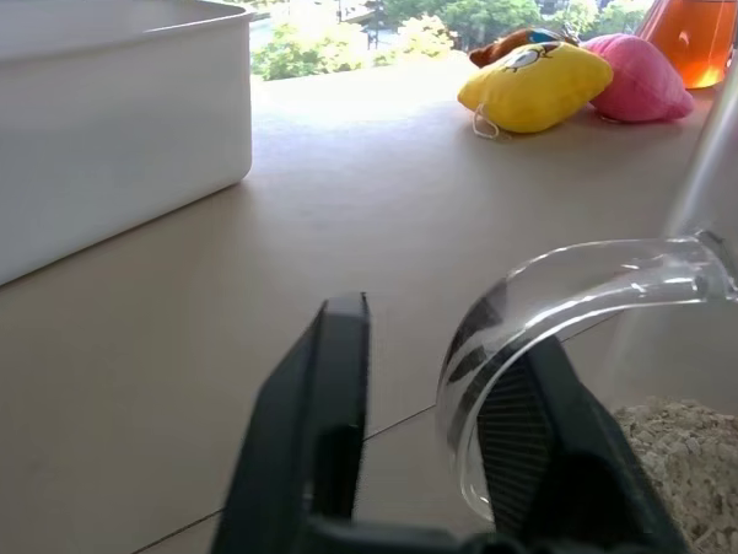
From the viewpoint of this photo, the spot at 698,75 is 0.437 m away.
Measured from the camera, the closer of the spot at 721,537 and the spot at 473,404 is the spot at 473,404.
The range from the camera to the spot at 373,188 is 0.286 m.
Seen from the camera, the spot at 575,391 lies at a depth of 0.070 m.
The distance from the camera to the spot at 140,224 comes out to 0.253 m.
